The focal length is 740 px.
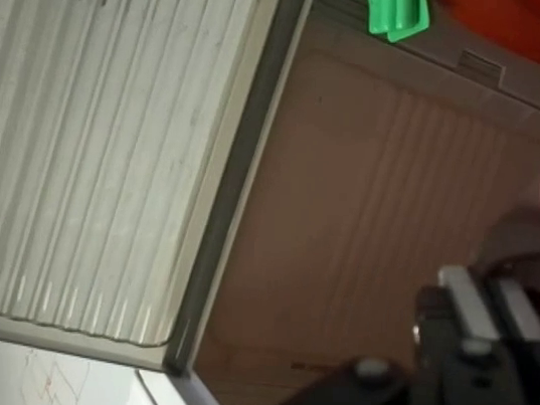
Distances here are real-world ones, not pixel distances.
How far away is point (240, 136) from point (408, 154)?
0.390 ft

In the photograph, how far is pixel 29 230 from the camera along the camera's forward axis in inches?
13.18

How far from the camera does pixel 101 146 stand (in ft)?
1.09

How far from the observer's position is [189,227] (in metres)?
0.34

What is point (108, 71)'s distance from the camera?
32.7 cm

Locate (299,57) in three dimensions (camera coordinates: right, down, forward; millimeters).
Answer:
(14, -70, 358)

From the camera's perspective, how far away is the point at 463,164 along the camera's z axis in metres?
0.43

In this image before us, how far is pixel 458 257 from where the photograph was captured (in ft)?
1.45

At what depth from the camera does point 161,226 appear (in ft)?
1.12

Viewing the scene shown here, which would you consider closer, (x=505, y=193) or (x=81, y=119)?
(x=81, y=119)

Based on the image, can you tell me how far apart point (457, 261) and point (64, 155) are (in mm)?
239

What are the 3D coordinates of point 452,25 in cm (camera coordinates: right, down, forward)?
(9.7, -9.4, 38.9)

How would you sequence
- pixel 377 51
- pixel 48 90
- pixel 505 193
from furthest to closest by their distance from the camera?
pixel 505 193 > pixel 377 51 > pixel 48 90

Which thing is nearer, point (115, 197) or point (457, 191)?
point (115, 197)

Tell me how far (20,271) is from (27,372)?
5.164 ft

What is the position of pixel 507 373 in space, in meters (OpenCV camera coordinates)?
(0.039, 0.028, 0.117)

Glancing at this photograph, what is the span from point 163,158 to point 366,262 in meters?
0.14

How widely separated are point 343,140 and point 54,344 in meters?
0.18

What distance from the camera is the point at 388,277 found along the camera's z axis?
43.1 centimetres

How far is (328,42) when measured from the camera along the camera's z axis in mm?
364

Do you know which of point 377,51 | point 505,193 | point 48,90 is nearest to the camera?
point 48,90

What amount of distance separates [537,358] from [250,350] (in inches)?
11.71

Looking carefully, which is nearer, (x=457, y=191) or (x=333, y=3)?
(x=333, y=3)
